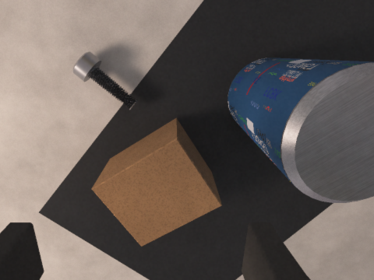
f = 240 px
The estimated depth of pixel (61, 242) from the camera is 27 centimeters.
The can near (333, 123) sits 10 centimeters from the camera.
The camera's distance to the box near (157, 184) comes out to 18 centimeters.
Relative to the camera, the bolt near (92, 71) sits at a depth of 19 centimeters.
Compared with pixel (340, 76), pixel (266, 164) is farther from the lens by 15 centimeters.
